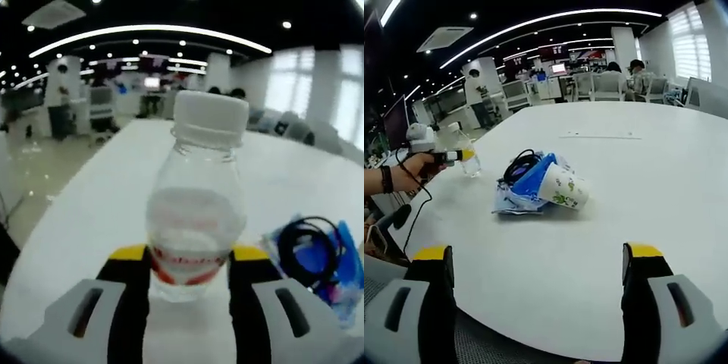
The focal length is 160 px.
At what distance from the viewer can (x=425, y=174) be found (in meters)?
0.313

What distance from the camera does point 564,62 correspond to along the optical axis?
254.4cm

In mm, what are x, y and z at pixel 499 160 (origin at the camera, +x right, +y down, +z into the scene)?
(-153, -69, 511)

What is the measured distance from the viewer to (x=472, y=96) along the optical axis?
2.943m

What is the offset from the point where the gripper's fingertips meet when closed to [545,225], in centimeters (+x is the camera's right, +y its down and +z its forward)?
(-0.3, 2.4, 14.7)

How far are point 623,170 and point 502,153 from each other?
1.330 feet

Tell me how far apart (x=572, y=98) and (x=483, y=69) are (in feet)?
12.097

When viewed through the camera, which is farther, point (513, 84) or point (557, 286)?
point (513, 84)

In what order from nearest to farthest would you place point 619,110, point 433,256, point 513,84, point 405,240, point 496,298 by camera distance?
point 433,256, point 496,298, point 405,240, point 619,110, point 513,84

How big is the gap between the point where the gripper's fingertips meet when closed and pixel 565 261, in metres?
0.111

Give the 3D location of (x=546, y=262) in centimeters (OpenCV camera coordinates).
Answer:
(0.2, 12.0, 22.0)

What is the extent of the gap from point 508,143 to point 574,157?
1.013ft

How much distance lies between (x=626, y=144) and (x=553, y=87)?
4614mm

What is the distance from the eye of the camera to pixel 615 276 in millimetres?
178

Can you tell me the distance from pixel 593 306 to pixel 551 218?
171mm

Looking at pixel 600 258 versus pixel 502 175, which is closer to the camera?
pixel 600 258

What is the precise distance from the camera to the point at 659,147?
39.6cm

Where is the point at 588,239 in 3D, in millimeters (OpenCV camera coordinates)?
(69, 92, 236)

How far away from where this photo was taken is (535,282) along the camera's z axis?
0.643ft

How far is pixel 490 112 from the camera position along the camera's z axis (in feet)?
11.047

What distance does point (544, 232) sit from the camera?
26.5 cm

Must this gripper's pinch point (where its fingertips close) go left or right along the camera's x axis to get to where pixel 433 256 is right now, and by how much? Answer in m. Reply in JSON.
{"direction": "left", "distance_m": 0.073}

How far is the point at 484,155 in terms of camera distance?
1.891 feet

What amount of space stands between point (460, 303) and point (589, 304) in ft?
0.632

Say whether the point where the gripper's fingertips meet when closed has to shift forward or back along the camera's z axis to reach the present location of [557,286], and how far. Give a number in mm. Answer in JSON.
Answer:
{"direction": "forward", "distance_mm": 56}

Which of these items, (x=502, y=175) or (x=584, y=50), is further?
(x=584, y=50)

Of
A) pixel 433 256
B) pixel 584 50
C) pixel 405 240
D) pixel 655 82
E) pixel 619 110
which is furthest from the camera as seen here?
pixel 584 50
